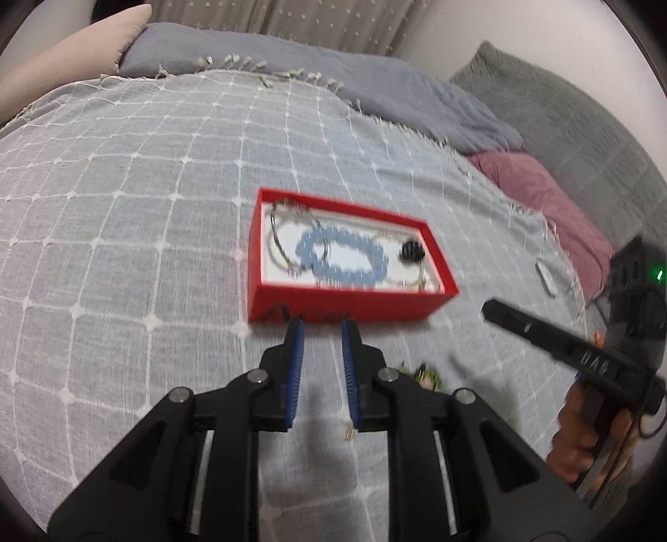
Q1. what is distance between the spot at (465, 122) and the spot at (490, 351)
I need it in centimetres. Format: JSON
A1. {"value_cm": 96.1}

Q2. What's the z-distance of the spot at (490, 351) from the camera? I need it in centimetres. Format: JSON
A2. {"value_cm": 25.8}

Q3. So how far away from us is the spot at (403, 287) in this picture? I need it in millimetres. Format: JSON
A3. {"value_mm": 219}

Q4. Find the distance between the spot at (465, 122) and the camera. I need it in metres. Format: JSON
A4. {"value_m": 0.818}

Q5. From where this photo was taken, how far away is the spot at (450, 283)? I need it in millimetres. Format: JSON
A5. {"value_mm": 221}

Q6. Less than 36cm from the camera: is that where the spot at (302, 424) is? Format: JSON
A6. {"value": true}

